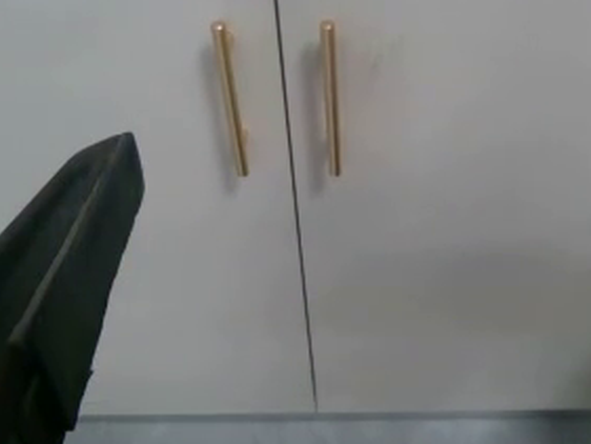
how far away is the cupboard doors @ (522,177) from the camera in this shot 51.3 cm
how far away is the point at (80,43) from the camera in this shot 45.9 cm
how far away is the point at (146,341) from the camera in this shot 71.4 cm
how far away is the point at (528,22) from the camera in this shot 42.0 cm
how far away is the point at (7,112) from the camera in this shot 50.6 cm
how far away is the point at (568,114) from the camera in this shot 46.9 cm
